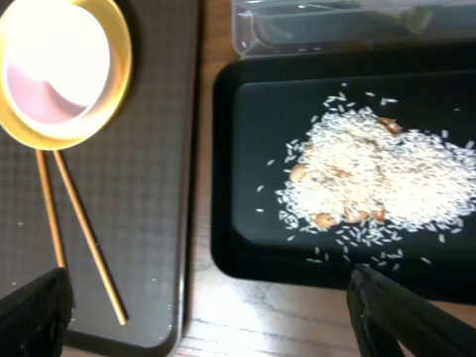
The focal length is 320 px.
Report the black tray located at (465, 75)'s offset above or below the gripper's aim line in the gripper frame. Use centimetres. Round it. Up by 4 cm
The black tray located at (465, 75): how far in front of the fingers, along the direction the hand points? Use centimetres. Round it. 20 cm
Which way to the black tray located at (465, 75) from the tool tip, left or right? Right
